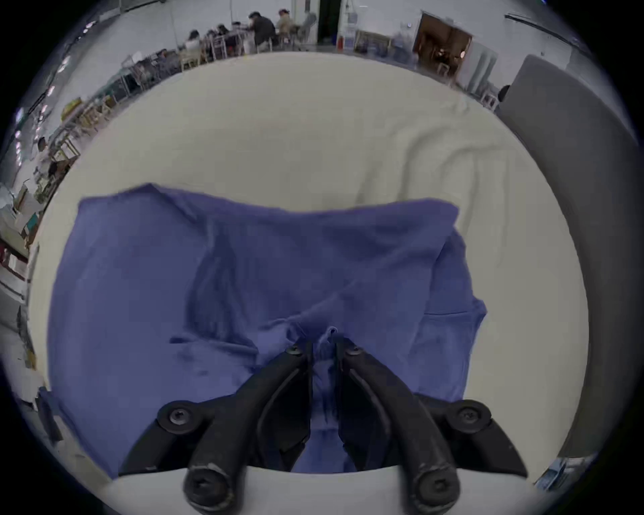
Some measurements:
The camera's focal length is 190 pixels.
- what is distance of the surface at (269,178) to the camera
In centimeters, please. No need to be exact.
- 17 centimeters.
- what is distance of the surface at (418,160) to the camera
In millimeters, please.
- 205 millimeters.
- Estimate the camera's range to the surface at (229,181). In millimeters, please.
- 167 millimeters.
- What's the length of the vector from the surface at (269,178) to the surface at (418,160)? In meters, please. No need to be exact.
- 0.18 meters.
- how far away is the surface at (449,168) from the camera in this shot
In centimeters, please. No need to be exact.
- 20 centimeters.
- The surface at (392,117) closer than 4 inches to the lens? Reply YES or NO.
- NO.
